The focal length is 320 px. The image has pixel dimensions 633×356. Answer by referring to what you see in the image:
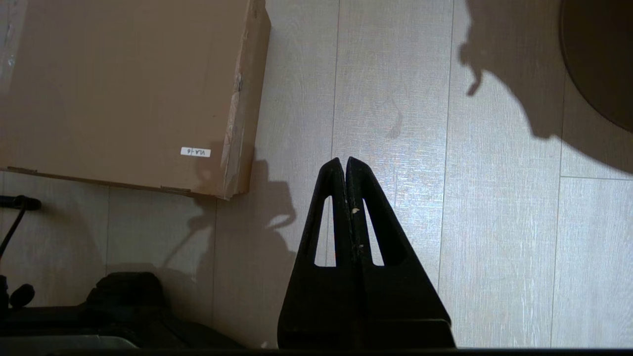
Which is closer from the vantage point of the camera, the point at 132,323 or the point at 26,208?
the point at 132,323

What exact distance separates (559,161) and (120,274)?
80.2cm

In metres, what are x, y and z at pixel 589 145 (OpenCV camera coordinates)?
(0.509, -0.063, 0.586)

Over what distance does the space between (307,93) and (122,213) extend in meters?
0.414

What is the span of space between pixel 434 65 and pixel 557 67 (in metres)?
0.230

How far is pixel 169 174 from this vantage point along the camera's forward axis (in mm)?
434

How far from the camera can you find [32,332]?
35.5 cm

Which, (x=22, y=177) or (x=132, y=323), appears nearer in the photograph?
(x=132, y=323)

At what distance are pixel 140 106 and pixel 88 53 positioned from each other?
0.366 feet

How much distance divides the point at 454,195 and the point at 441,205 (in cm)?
3.1

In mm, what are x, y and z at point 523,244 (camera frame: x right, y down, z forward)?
(387, 123, 589)

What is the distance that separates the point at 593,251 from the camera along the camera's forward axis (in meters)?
0.587

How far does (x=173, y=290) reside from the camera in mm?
595

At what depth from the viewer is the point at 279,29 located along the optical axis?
588 mm

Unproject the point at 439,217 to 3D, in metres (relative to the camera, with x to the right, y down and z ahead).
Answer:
(0.229, 0.072, 0.590)

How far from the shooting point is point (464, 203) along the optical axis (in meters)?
0.589

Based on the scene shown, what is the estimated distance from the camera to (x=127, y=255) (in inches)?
23.54

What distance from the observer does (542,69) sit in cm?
58.4

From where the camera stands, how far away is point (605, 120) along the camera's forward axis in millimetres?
586

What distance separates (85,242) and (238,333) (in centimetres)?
33.7
